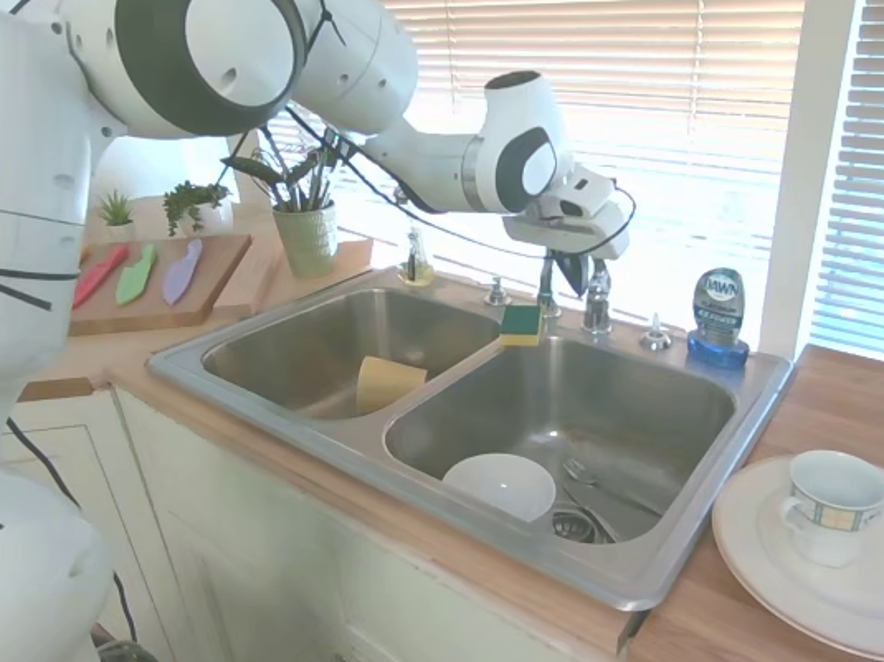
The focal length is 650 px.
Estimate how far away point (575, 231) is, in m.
0.860
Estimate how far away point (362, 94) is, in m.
0.528
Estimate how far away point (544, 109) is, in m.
0.757
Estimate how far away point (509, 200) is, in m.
0.721
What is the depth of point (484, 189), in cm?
71.8
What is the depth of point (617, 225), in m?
0.830
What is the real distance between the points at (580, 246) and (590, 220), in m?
0.067
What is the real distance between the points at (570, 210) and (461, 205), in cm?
14.2
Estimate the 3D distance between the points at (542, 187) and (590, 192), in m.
0.087
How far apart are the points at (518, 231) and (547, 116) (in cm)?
21.4
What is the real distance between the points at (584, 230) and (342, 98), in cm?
39.8
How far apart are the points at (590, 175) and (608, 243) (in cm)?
8.9
